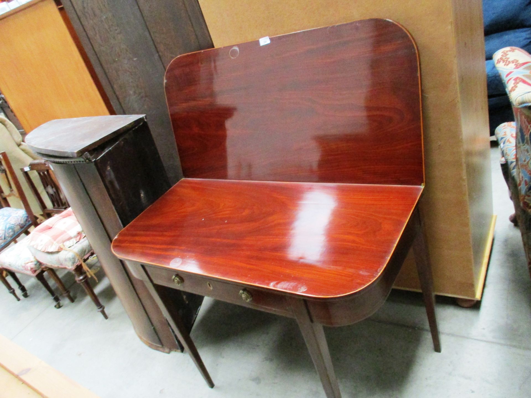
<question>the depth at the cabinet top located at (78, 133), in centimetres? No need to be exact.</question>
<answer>~188 cm.</answer>
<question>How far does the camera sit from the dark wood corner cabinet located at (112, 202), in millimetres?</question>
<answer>~1823 mm.</answer>
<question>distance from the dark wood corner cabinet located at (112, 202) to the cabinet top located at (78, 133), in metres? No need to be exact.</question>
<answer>~0.30 m.</answer>
